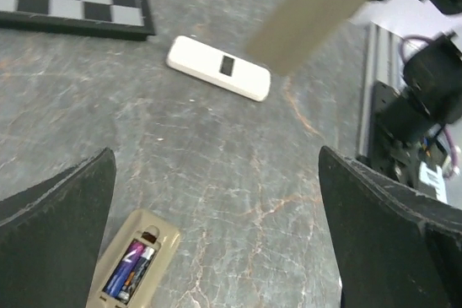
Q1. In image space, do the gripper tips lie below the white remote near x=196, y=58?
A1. yes

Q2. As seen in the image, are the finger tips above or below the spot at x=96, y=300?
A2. above

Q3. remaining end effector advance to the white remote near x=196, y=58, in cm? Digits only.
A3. 26.1

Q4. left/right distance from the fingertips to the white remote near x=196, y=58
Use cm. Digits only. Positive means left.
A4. 2.8

